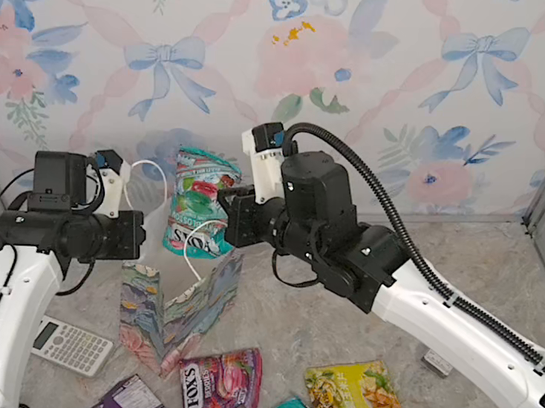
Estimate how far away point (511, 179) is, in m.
1.194
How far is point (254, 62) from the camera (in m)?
0.991
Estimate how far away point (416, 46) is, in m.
0.968
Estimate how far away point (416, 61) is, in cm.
99.7
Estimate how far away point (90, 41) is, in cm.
95.6
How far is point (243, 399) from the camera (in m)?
0.903
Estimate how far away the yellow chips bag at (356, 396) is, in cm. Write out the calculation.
Opposite edges: (313, 404), (399, 389)
Actual span ≈ 15.1 cm
Span in pixels = sqrt((399 - 313)^2 + (404 - 389)^2) = 87 px
Focal length ≈ 550 px
Depth = focal length * actual span / span in pixels = 550 * 15.1 / 87 = 95.5 cm
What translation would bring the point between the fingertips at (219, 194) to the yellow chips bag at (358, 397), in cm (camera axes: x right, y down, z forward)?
23.0, 31.7, 18.0
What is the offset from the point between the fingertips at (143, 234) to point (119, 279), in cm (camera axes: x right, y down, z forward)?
-3.4, 6.9, -1.7
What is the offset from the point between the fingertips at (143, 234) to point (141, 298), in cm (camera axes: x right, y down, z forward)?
-0.7, 9.9, 1.8
